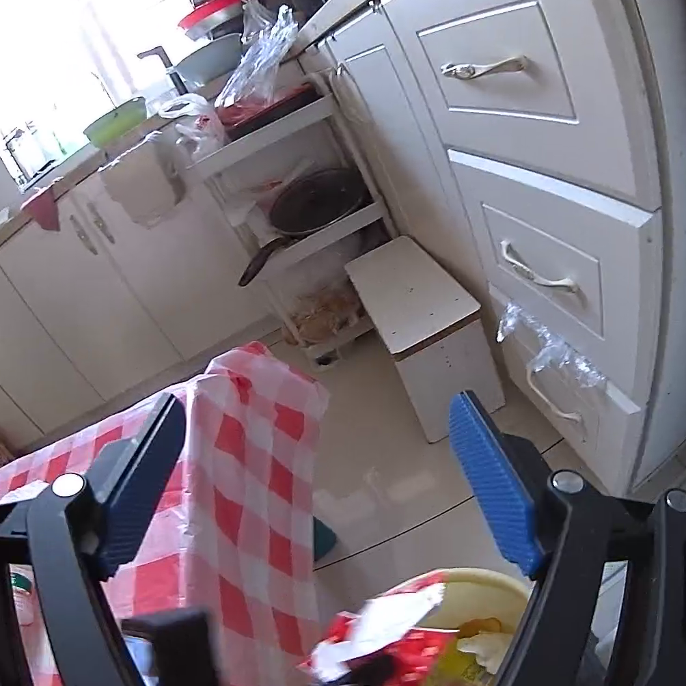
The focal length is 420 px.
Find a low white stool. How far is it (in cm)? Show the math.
Location: (426, 317)
Endpoints: (390, 352), (480, 309)
Span in the image = √((480 − 390)² + (352 − 309)²) = 100 px
Actual span ≈ 16.4 cm
Distance = focal length × actual span / span in the image = 420 × 16.4 / 100 = 68.9 cm
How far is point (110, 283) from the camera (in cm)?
117.0
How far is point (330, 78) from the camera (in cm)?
82.3
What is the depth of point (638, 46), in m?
0.171
